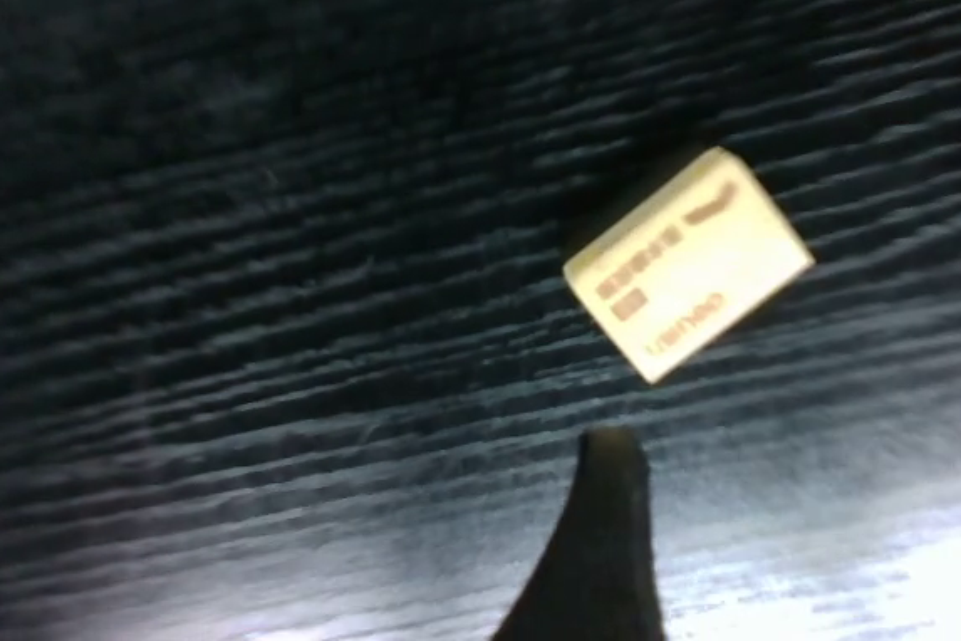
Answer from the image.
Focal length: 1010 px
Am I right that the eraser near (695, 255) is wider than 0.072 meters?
No.
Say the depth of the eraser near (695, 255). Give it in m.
0.161 meters.
